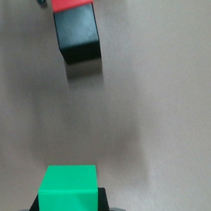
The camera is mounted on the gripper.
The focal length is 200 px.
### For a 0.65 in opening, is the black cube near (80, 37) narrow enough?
Nope.

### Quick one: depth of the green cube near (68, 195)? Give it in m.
0.118 m.

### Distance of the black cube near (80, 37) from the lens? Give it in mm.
165 mm.

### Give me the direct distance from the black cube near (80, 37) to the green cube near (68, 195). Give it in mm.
122 mm.

